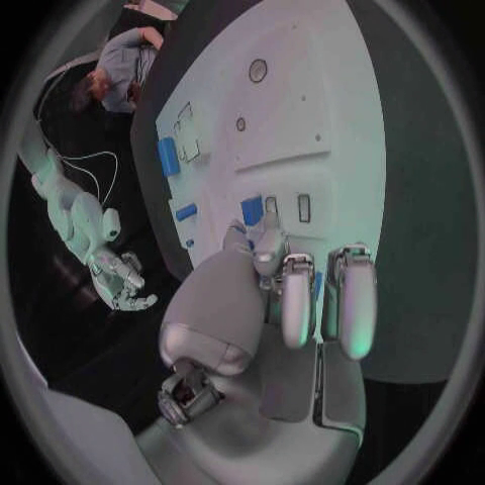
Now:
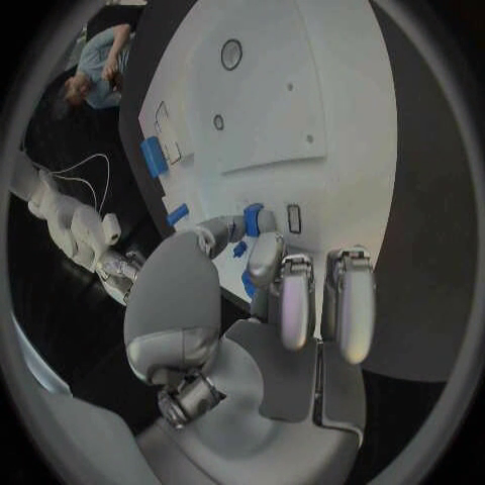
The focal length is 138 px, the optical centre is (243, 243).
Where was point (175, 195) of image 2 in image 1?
[184, 195]
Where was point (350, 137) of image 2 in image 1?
[348, 138]
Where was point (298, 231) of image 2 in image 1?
[307, 220]
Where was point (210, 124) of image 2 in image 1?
[233, 126]
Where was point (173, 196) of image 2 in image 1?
[181, 197]
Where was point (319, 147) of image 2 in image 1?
[325, 143]
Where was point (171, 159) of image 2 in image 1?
[187, 157]
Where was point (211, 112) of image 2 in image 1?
[235, 115]
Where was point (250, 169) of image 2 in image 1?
[263, 166]
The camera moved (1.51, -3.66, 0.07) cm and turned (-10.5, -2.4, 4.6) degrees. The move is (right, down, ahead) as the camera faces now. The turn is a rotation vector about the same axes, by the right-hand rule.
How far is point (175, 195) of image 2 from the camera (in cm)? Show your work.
Match in image 1: (184, 195)
Lens distortion: too large to triangulate
Estimated depth ≈ 24.1 cm
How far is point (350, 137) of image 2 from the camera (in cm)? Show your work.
Match in image 1: (348, 138)
Lens distortion: too large to triangulate
Estimated depth ≈ 6.4 cm
